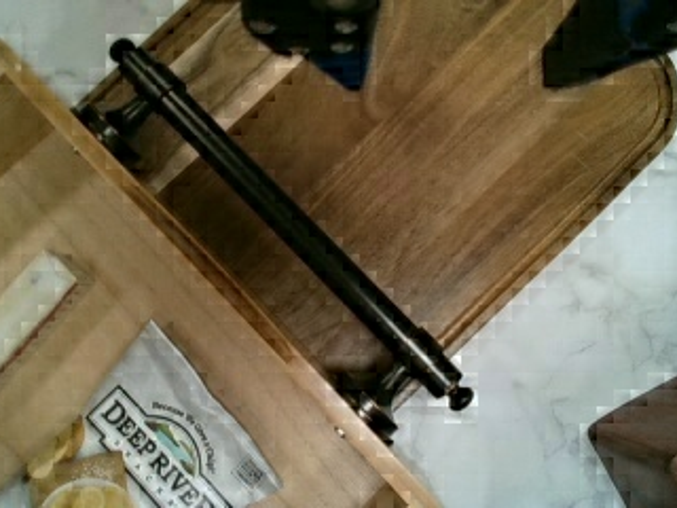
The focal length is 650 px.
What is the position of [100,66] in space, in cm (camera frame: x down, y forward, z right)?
(-13.8, 47.7, -17.5)

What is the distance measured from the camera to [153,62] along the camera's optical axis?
15.69 inches

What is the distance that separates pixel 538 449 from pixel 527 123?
0.22 metres

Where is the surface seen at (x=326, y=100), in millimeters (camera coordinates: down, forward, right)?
(-109, 464, -8)

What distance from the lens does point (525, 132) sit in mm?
458

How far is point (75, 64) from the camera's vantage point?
477 millimetres

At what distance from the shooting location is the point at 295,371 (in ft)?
1.13

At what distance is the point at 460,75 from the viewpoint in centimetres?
46.4

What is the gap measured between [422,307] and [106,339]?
8.30 inches

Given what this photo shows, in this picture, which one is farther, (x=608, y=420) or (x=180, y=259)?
(x=608, y=420)

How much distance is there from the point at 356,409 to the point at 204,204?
0.620ft

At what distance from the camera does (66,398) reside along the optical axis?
423 millimetres

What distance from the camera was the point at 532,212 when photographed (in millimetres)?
451

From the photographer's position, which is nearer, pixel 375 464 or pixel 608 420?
pixel 375 464

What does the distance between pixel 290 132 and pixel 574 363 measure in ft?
0.83

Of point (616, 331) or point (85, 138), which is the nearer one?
point (85, 138)

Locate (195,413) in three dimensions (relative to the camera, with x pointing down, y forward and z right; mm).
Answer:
(98, 401, -88)

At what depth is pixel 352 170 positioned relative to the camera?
458mm

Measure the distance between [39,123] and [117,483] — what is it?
23.5 centimetres

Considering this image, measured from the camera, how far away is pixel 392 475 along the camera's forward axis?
0.34m

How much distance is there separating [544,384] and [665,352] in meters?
0.08
